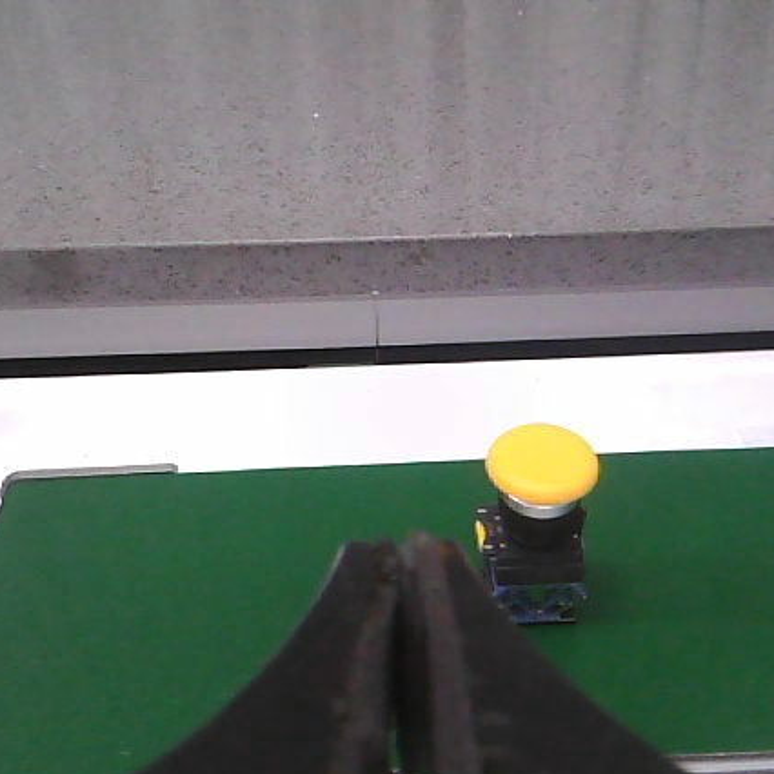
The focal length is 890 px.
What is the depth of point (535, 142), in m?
0.625
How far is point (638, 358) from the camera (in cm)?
58.3
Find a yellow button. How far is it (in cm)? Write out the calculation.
Pixel: (544, 464)
Edges: (486, 465), (598, 465)
Size in the image = 598 − 486 = 112 px
True size ≈ 4.0 cm
Depth = focal length × true size ÷ size in the image = 890 × 4.0 ÷ 112 = 31.8 cm
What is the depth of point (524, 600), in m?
0.333
